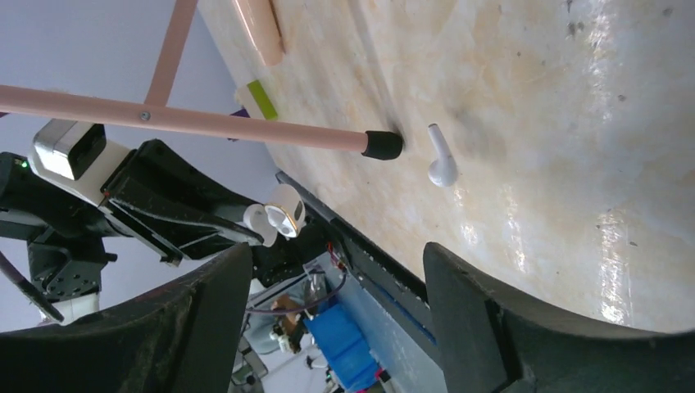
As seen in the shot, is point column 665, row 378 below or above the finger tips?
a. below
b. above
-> a
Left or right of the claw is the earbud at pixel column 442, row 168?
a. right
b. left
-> a
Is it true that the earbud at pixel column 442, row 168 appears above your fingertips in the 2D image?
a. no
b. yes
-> b
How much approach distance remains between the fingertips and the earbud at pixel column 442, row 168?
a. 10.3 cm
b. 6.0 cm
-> b
